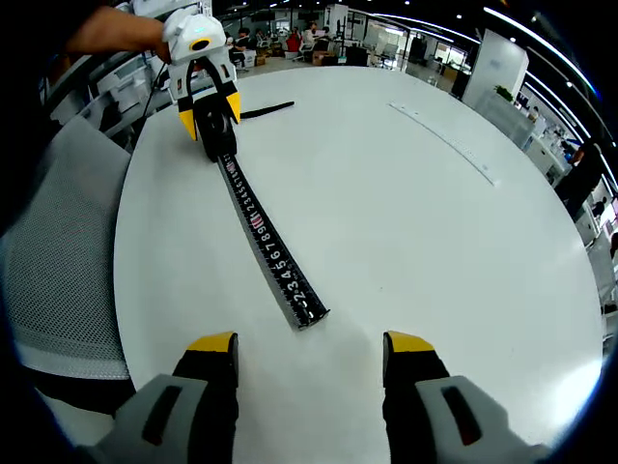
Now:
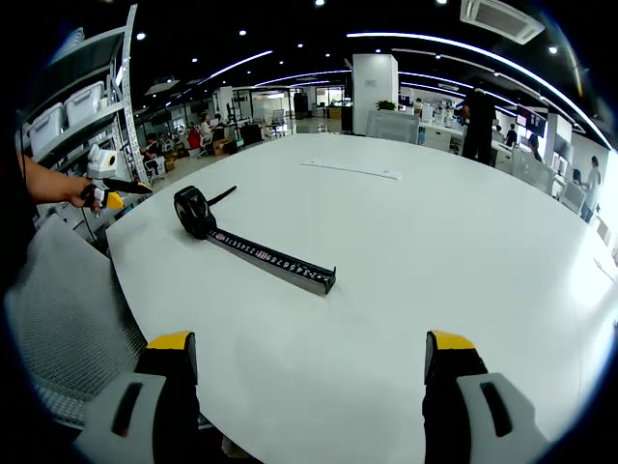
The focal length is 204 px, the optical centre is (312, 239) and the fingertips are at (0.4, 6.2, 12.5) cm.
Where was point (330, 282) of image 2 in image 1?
[318, 321]
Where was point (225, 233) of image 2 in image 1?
[236, 165]
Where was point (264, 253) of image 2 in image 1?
[260, 220]
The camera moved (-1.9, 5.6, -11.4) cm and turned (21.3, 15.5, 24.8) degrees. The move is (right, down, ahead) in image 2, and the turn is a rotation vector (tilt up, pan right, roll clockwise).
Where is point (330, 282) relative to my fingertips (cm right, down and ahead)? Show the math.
Same point in image 1: (318, 321)
Lens distortion: small
Corrected for the turn = (318, 321) rotated by (-21.3, -15.5, -24.8) degrees = (320, 428)
Disparity in y = 428 - 282 = 146 px
Pixels from centre = 428 - 239 = 189 px
Depth = (focal length × move down - pixels from centre × move ahead) / disparity = (204 × 5.6 - 189 × (-11.4)) / 146 = (1142.4 - (-2154.6)) / 146 = 3297 / 146 = 22.6 cm
Right of the camera ≈ 2.1 cm
Down from the camera ≈ 4.9 cm
From the fingertips = (right, down, depth) - fingertips = (2.1, 4.9, 22.6) - (0.4, 6.2, 12.5) = (1.7, -1.3, 10.1) cm
Between the fingers? no
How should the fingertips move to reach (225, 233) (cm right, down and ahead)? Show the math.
Same point in image 1: (236, 165)
Lens distortion: small
Corrected for the turn = (236, 165) rotated by (-21.3, -15.5, -24.8) degrees = (158, 293)
Disparity in x = 158 - 225 = -67 px
Pixels from centre = 158 - 312 = -154 px
Depth = (focal length × move right - pixels from centre × move ahead) / disparity = (204 × (-1.9) - (-154) × (-11.4)) / (-67) = (-387.6 - 1755.6) / (-67) = -2143.2 / (-67) = 32.0 cm
Right of the camera ≈ -14.5 cm
Down from the camera ≈ -1.0 cm
From the fingertips = (right, down, depth) - fingertips = (-14.5, -1.0, 32.0) - (0.4, 6.2, 12.5) = (-14.9, -7.2, 19.5) cm
Between the fingers? no
